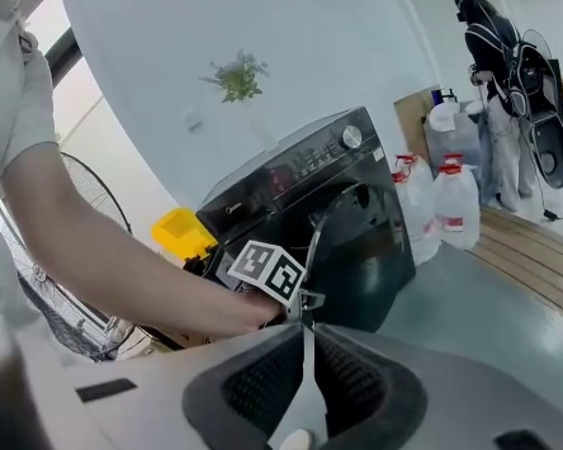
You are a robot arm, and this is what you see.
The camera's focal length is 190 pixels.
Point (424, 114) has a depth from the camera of 121.0 cm.
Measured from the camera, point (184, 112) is 99.0 cm away.
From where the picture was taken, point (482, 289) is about 55.1 cm away.
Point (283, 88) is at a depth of 103.6 cm.
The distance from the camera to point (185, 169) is 110.6 cm.
